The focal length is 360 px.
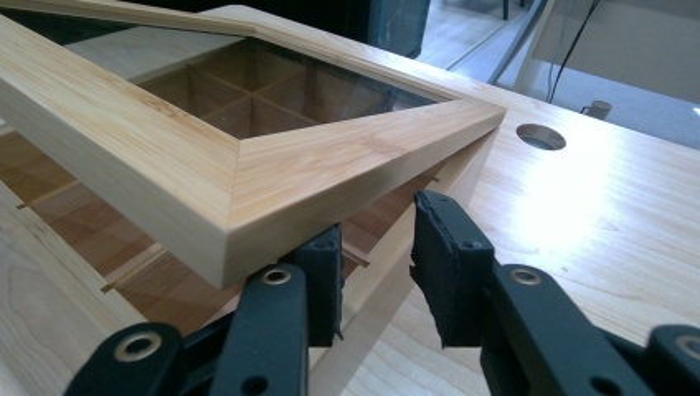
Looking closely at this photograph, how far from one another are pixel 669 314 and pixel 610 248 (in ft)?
0.176

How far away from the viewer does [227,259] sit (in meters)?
0.063

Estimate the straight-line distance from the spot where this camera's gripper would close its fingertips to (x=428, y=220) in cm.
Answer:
2.6

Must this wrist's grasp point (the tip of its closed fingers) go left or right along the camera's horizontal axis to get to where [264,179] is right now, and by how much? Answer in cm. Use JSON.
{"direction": "left", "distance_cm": 2.7}

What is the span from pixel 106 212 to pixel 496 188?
11.05 inches

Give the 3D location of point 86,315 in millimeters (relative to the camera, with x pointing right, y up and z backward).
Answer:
(-91, -41, -124)

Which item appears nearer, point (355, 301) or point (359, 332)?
point (355, 301)

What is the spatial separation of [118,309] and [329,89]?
21.9cm

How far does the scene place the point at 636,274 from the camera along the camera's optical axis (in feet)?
0.810

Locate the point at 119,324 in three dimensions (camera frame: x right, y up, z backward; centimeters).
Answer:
(-7.0, -3.9, -10.9)

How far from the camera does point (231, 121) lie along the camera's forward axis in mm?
240

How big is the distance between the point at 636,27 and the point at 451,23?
169.8 centimetres

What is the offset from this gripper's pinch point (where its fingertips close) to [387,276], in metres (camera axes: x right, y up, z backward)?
(0.006, -0.024, -0.029)

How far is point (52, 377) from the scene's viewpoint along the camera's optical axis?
178 millimetres

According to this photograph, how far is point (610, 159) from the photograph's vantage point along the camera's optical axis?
350 mm

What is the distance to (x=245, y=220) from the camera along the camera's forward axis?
0.063 metres

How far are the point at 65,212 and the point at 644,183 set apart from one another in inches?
17.15

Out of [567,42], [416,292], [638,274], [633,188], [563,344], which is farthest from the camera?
[567,42]

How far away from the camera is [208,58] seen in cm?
28.4

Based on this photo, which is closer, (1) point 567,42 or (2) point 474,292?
(2) point 474,292

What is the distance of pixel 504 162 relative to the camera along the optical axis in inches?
13.22

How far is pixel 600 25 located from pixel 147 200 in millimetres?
1607

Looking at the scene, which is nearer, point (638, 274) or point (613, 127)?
point (638, 274)

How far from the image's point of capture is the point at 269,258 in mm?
73

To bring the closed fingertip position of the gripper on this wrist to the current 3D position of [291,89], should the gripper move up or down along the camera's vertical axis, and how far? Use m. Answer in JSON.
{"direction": "up", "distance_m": 0.091}

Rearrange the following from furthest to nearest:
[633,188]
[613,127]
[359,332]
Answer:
[613,127], [633,188], [359,332]

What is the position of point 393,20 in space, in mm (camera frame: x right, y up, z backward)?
(206, 820, -1656)
